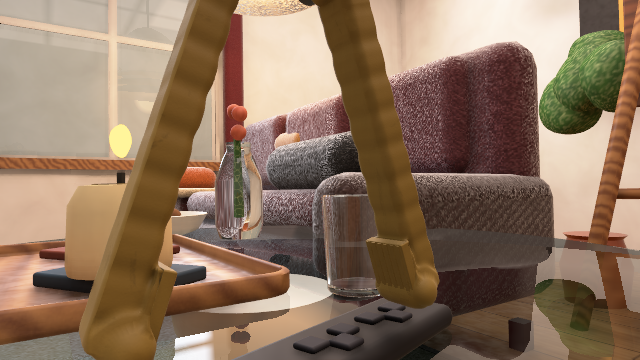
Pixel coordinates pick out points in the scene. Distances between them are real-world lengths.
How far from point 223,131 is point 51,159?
48.29 inches

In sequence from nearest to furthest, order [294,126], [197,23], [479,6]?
[197,23]
[294,126]
[479,6]

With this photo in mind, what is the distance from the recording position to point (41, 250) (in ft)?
2.161

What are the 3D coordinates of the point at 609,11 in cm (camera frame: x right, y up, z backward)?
(188.6, 109.8, -272.6)

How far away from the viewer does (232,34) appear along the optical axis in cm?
345.8

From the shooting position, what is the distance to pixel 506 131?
143.3 cm

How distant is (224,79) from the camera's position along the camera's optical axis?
344.1 centimetres

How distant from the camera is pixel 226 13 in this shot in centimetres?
18.9

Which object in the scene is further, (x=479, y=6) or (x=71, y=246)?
(x=479, y=6)

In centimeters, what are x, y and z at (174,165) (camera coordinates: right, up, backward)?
(-6.0, 0.6, -17.3)

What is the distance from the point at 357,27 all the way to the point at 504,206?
1.182m

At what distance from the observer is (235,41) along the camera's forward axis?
11.387ft

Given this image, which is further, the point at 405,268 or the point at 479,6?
the point at 479,6

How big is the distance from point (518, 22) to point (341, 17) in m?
3.884

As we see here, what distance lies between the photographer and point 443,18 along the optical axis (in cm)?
418.3

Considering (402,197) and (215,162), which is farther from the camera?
(215,162)

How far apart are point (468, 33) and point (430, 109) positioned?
2755mm

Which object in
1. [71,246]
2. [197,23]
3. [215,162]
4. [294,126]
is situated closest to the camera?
[197,23]

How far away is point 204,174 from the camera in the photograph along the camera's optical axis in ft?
9.278

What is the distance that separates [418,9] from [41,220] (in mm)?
3954

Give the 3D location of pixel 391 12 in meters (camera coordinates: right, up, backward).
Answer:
(0.789, 1.847, -4.615)

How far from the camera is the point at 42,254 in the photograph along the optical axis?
655 mm

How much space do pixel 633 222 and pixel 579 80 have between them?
1.395m
